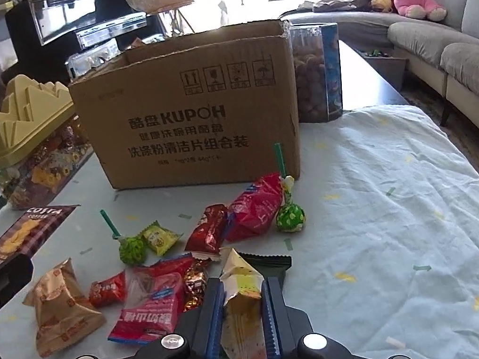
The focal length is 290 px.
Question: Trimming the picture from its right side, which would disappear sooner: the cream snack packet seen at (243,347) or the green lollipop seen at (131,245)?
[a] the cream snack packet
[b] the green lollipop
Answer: a

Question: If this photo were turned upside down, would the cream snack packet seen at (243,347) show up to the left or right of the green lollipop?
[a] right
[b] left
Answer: b

